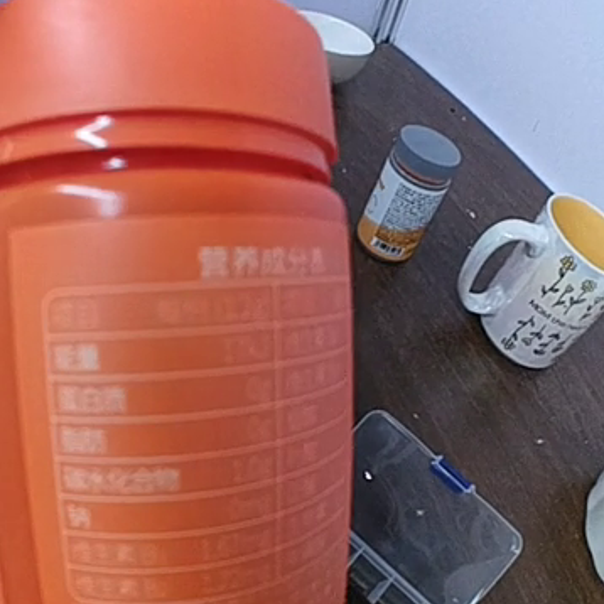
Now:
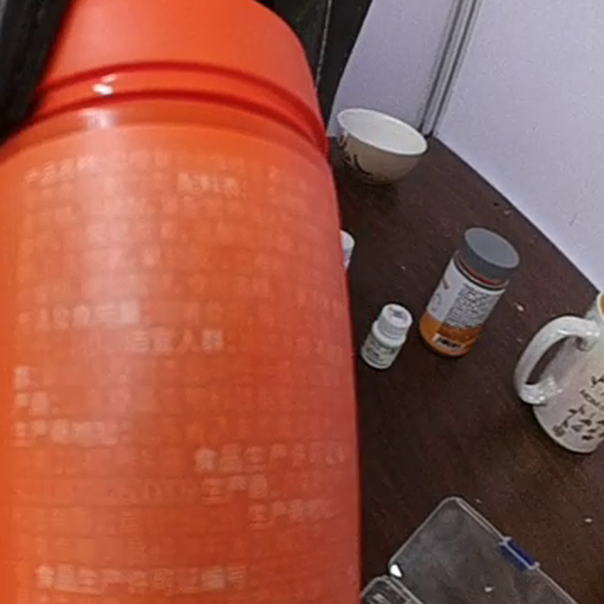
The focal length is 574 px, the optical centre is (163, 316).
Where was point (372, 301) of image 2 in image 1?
hidden
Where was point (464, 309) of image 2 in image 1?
[402, 211]
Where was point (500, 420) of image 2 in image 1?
[443, 331]
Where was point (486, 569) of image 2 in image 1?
[417, 490]
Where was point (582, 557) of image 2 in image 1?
[531, 481]
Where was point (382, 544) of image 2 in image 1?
hidden
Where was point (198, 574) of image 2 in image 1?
moved
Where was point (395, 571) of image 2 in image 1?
hidden
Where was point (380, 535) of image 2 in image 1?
hidden
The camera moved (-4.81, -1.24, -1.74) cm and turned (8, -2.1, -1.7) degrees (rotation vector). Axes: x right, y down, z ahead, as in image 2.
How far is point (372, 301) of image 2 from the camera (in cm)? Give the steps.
Match in image 1: hidden, so can't triangulate
Depth by eye ≈ 51.2 cm
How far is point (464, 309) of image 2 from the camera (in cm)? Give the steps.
Match in image 1: (402, 211)
Lens distortion: too large to triangulate
Depth by eye ≈ 43.0 cm
